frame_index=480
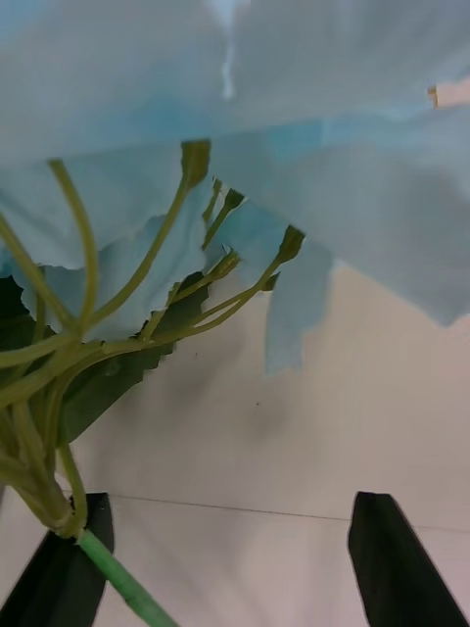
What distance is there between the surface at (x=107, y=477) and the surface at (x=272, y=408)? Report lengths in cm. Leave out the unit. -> 5.5
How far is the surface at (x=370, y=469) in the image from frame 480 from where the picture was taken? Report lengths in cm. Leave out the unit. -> 14.2
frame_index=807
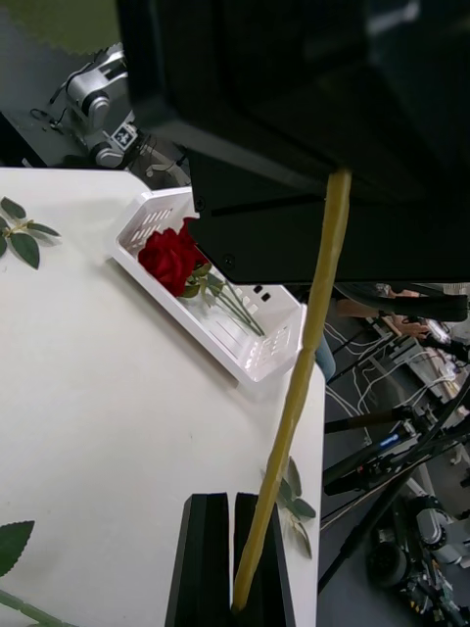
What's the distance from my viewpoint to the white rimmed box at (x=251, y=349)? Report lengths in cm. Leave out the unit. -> 76.8
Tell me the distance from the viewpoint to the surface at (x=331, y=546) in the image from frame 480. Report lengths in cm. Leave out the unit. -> 14.0
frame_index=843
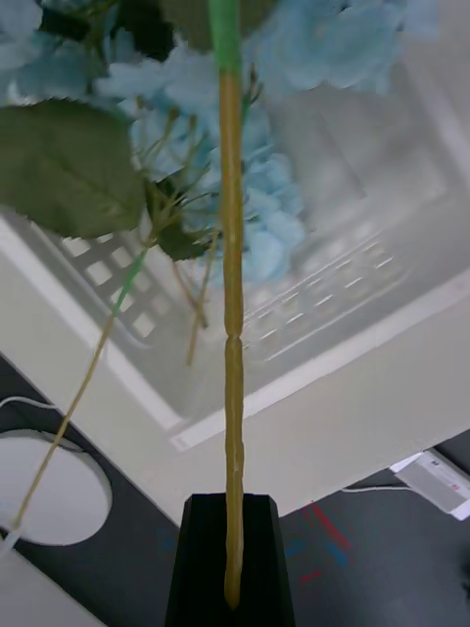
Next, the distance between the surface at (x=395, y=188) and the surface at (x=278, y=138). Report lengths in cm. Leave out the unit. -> 10.0
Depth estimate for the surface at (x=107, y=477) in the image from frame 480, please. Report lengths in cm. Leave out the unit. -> 11.1
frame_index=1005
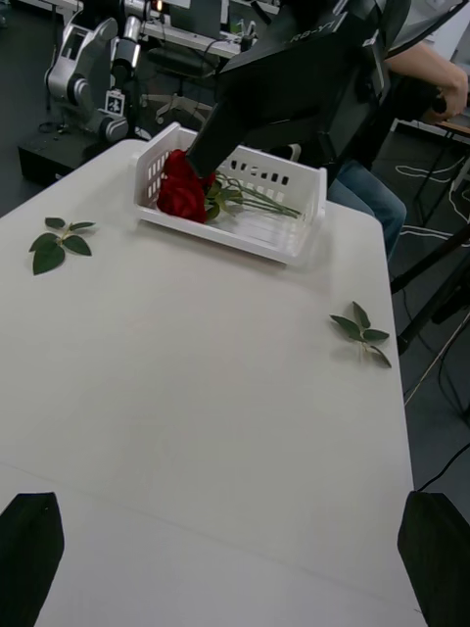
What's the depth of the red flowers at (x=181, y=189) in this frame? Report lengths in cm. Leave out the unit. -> 71.4
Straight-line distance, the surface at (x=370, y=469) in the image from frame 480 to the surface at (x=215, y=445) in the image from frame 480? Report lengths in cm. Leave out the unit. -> 6.3
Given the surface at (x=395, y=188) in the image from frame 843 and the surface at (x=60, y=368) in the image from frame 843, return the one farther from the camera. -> surface at (x=60, y=368) in the image from frame 843
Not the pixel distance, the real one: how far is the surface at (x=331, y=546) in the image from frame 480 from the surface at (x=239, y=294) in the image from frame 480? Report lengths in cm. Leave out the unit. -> 10.0
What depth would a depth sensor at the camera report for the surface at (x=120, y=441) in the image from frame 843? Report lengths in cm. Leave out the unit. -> 43.3
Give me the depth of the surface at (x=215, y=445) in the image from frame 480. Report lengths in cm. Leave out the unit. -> 12.1
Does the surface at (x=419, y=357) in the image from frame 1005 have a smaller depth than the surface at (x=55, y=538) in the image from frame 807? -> No.
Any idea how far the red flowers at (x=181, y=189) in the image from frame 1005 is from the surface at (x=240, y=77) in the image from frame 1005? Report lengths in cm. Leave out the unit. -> 46.9
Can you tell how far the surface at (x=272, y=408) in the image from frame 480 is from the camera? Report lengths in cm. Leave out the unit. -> 12.7
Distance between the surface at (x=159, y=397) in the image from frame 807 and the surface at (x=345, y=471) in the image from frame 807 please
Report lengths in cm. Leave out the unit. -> 87.7
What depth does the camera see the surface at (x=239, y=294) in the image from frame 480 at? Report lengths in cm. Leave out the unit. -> 11.7
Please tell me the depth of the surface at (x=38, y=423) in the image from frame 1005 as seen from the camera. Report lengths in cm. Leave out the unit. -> 42.3
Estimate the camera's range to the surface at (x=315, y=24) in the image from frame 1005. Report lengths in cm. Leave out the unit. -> 24.0
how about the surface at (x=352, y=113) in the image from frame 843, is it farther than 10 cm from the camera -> Yes.
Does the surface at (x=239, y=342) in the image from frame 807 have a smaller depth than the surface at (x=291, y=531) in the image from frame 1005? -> No.
